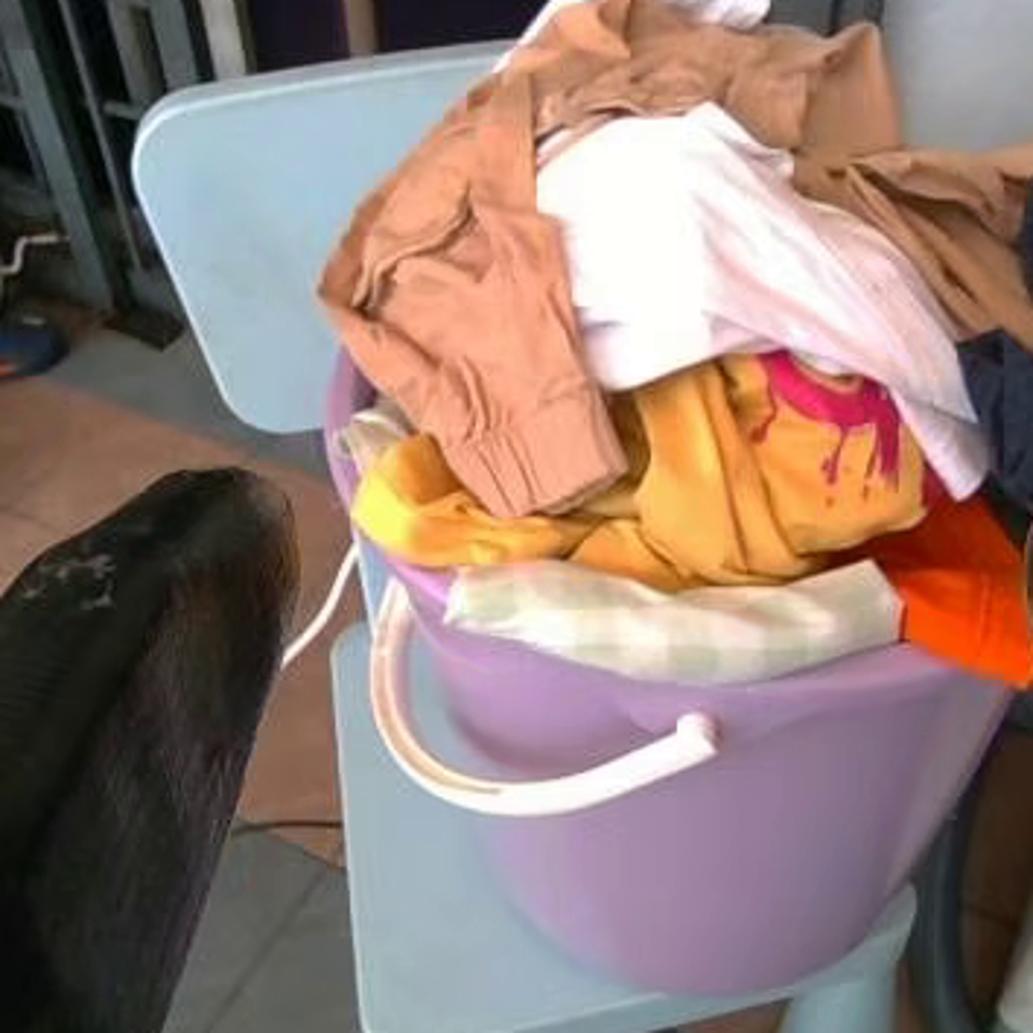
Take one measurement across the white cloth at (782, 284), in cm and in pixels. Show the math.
True size ~ 14.1 cm
Edges: (541, 209), (950, 337)
Size in the image = sqrt((950 - 541)**2 + (337 - 209)**2) = 429 px
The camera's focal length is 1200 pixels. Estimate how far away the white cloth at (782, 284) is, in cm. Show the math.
Depth = focal length * true size / size in the image = 1200 * 14.1 / 429 = 39.4 cm
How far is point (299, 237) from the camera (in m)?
0.612
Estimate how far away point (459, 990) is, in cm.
62.5
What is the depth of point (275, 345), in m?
0.639
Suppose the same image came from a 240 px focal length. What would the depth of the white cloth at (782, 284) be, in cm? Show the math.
Depth = focal length * true size / size in the image = 240 * 14.1 / 429 = 7.9 cm
